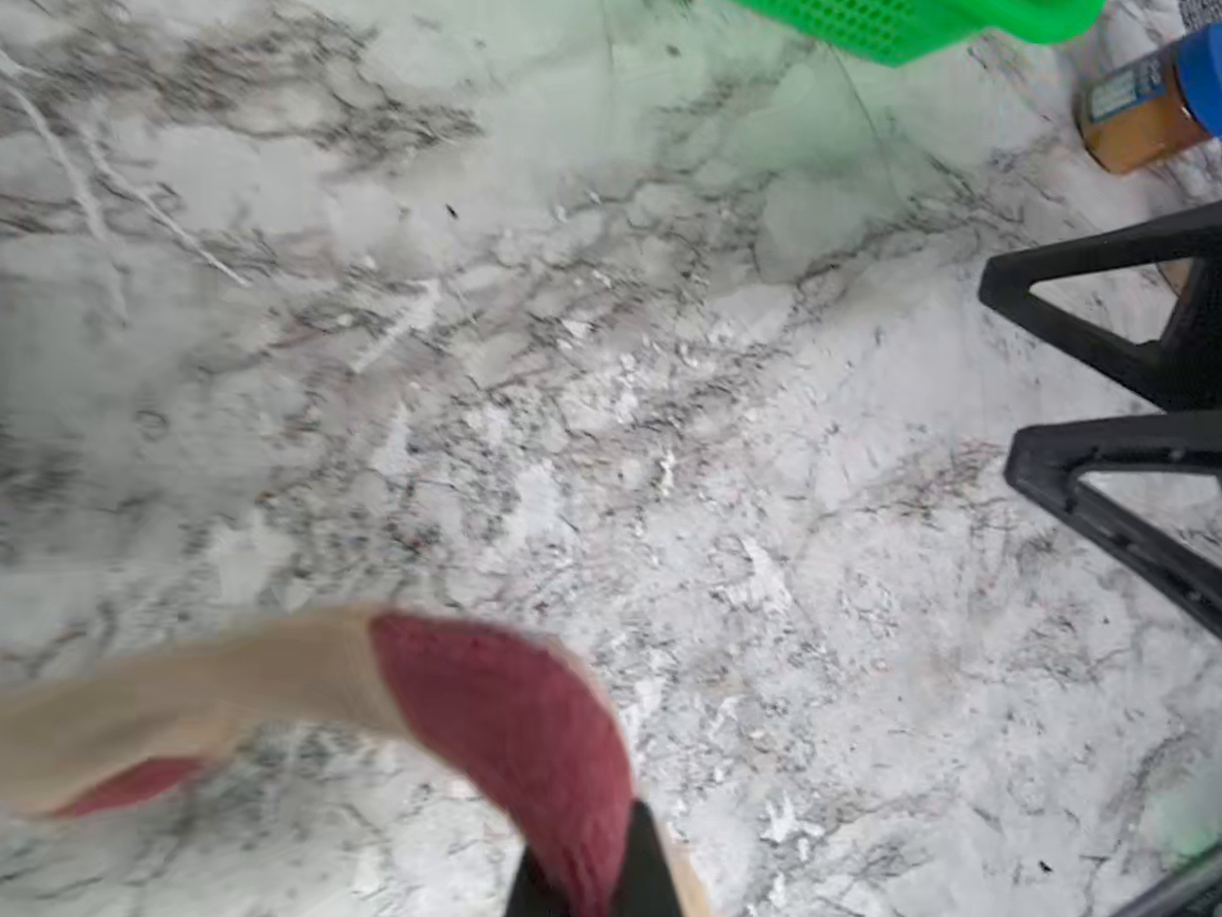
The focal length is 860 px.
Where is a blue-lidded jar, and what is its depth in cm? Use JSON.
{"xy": [1182, 97], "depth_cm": 49.0}
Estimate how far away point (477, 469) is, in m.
0.329
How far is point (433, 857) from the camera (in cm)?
29.3
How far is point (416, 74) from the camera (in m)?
0.356
